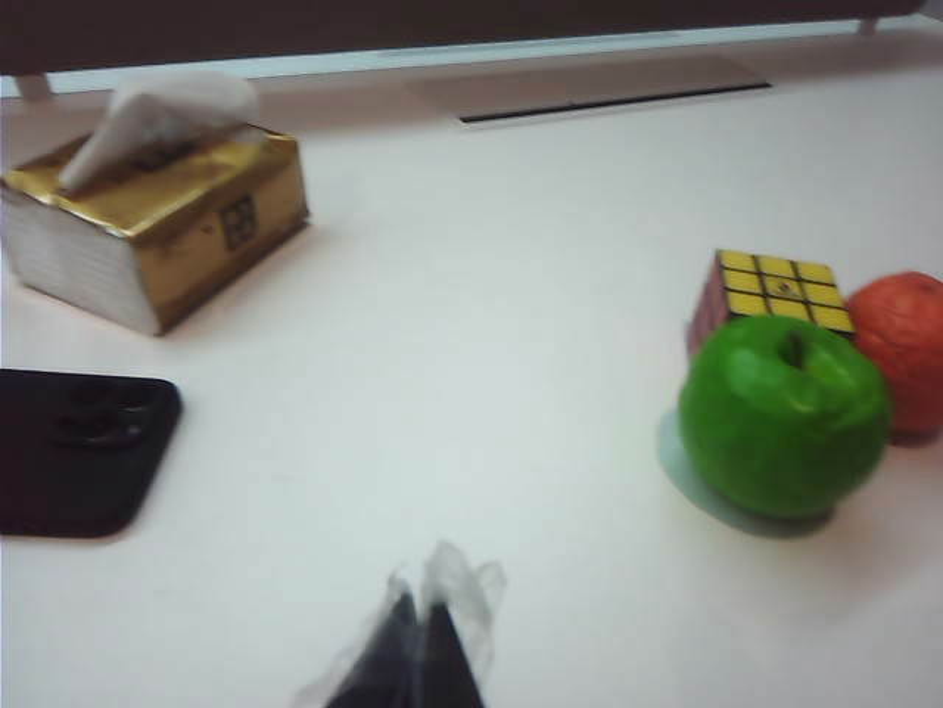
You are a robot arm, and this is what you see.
[INFO] gripper tip distance to the black phone: 24.2 cm
[INFO] the tissue pack left/right of gripper: left
[INFO] the tissue pack ahead of fingertips along the gripper's pointing direction: 23.2 cm
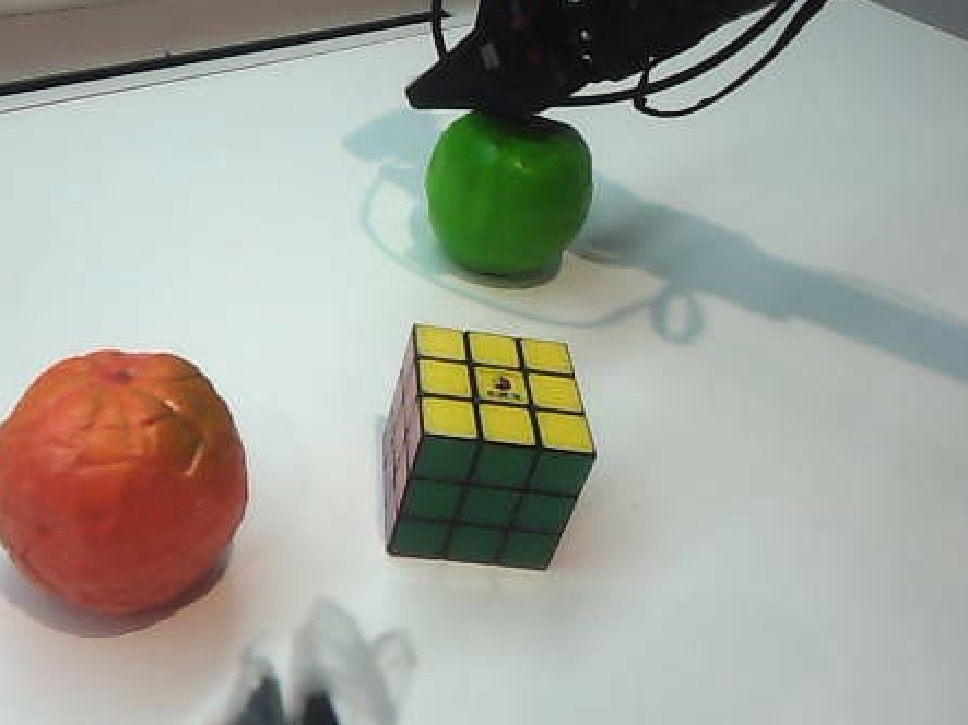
[INFO] gripper tip distance to the fruit near (114, 474): 17.7 cm
[INFO] the cube left/right of gripper: right
[INFO] the cube ahead of fingertips along the gripper's pointing direction: 18.9 cm
